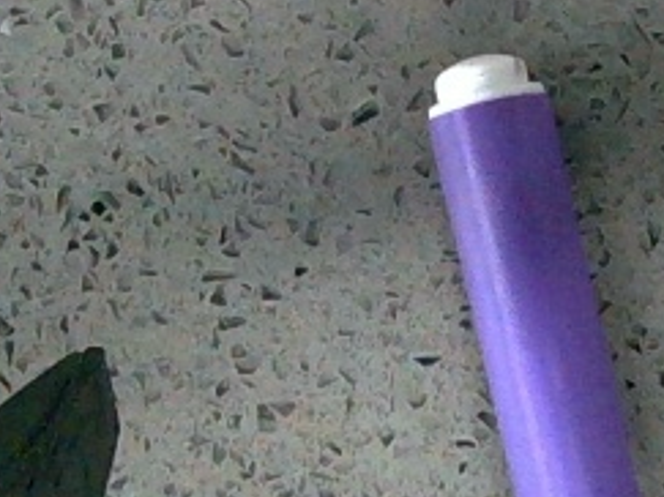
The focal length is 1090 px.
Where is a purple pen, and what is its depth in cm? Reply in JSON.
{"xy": [498, 146], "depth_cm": 13.2}
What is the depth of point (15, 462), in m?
0.08
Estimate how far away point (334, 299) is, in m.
0.15
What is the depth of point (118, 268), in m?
0.15
